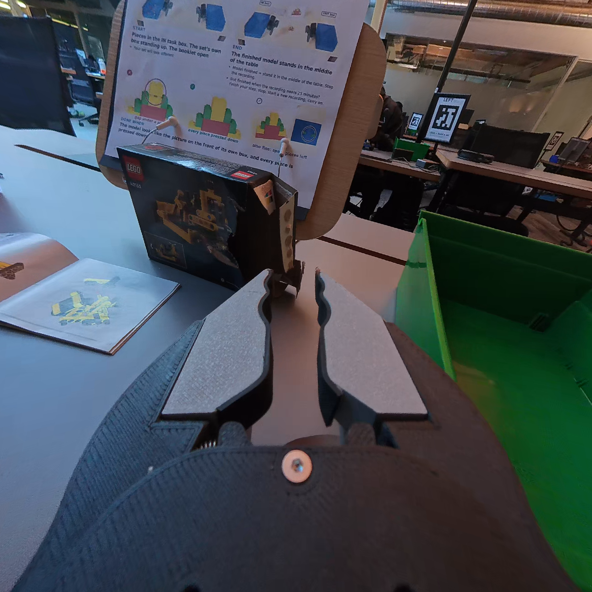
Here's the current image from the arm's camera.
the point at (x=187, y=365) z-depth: 76 millimetres
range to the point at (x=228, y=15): 284 millimetres
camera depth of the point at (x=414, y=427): 61 millimetres
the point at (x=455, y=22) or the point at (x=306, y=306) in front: the point at (x=306, y=306)
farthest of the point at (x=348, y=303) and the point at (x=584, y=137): the point at (x=584, y=137)
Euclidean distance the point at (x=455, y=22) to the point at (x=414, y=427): 7141 millimetres
